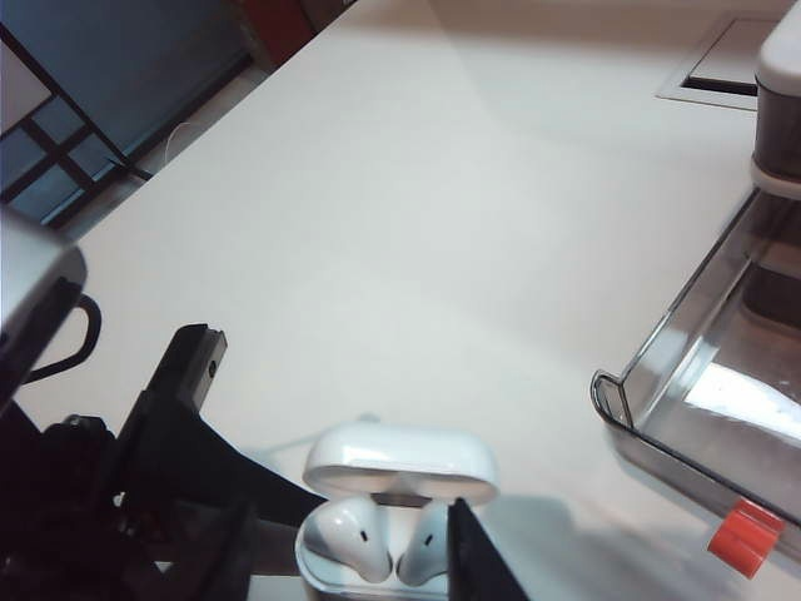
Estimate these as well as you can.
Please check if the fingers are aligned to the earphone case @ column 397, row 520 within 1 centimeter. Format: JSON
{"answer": false}
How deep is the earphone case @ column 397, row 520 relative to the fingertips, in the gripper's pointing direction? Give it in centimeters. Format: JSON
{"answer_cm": 2.1}
